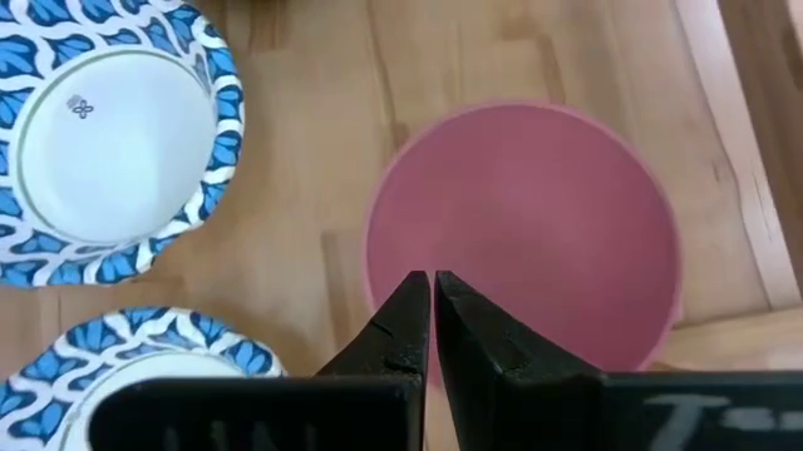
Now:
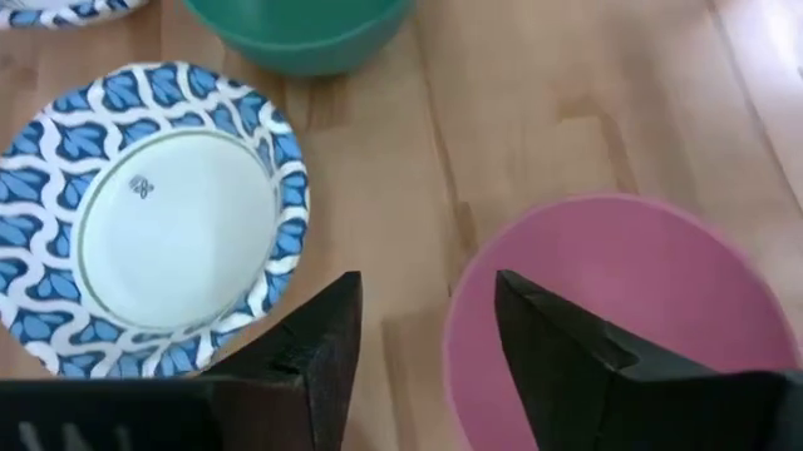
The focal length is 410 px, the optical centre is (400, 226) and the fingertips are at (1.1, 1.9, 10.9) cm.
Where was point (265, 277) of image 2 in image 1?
[201, 187]
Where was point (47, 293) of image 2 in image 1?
out of view
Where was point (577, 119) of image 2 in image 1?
[515, 41]
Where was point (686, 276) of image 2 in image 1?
[594, 184]
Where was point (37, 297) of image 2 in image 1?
out of view
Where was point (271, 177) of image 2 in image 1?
[209, 95]
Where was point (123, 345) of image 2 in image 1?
[67, 255]
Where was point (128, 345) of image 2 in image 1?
[72, 255]
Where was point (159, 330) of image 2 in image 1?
[103, 243]
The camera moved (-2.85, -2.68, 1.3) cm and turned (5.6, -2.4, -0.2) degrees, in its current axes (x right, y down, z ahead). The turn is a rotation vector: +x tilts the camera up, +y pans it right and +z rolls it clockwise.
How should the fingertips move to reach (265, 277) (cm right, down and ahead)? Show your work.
In image 1: (201, 187)
Lens distortion: small
Without the rotation = (201, 187) rotated by (-5.6, 2.4, 0.2) degrees = (223, 227)
Parallax in y = 227 - 277 = -50 px
Pixels from centre = 227 - 226 = 1 px
Depth = (focal length * move down - pixels from centre * move ahead) / parallax = (410 * (-2.68) - 1 * 1.3) / (-50) = (-1098.8 - 1.3) / (-50) = -1100.1 / (-50) = 22.0 cm
Right of the camera = (x - centre x) * depth / focal length = (265 - 400) * 22.0 / 410 = -7.2 cm
Down from the camera = (y - centre y) * depth / focal length = (277 - 226) * 22.0 / 410 = 2.7 cm
From the fingertips = (right, down, depth) - fingertips = (-7.2, 2.7, 22.0) - (1.1, 1.9, 10.9) = (-8.3, 0.8, 11.1) cm
Would the fingertips close on that exact spot? no
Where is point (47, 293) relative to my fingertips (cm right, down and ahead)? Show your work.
In image 1: out of view, so can't triangulate
Depth by eye ~ 22.9 cm
Right of the camera ~ -20.1 cm
Down from the camera ~ 3.8 cm
From the fingertips = (right, down, depth) - fingertips = (-20.1, 3.8, 22.9) - (1.1, 1.9, 10.9) = (-21.2, 1.9, 12.0) cm
Would the fingertips close on that exact spot? no
